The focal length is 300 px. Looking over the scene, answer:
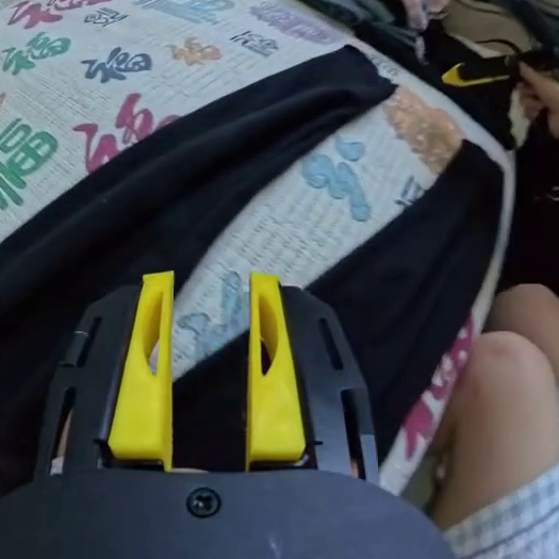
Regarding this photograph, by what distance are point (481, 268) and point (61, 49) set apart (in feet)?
2.413

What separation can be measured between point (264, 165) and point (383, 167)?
0.181 metres

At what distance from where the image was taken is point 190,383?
0.240 m

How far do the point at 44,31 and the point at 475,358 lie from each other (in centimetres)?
88.0

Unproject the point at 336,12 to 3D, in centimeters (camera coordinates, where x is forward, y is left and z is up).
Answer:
(53.9, -17.4, 62.0)

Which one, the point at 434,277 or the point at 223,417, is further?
the point at 434,277

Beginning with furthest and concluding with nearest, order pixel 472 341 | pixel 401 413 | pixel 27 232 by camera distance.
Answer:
pixel 472 341, pixel 401 413, pixel 27 232

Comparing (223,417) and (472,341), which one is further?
(472,341)

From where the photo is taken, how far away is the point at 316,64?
0.441m

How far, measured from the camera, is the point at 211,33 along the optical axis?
0.401 metres

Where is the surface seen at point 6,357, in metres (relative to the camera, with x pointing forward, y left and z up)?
(0.185, 0.235, -0.074)

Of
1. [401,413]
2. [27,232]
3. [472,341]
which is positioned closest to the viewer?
[27,232]

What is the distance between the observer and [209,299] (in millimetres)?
271

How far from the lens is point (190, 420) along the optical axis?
0.231m

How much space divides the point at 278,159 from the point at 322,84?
18.7 cm

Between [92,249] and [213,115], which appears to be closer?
[92,249]

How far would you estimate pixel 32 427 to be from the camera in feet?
0.582

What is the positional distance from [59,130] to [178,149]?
0.160 m

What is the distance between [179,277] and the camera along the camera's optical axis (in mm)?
265

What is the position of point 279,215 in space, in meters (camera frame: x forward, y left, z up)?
(0.322, -0.001, 0.069)

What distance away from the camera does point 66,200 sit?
0.821ft

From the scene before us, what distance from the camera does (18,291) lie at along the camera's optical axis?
20.1cm

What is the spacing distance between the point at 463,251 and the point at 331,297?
0.739 feet
